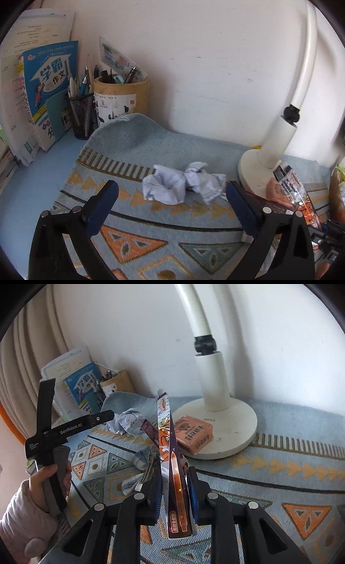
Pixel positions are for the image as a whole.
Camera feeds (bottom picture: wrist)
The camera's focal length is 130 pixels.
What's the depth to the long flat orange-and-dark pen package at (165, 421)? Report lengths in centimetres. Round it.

14 centimetres

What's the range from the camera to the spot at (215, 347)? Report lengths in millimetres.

173 millimetres

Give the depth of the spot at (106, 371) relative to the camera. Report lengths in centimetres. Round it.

42 centimetres

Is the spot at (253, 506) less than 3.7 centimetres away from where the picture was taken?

no

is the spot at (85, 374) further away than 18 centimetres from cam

yes

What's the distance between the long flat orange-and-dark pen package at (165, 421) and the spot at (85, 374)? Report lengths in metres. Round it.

0.49 metres

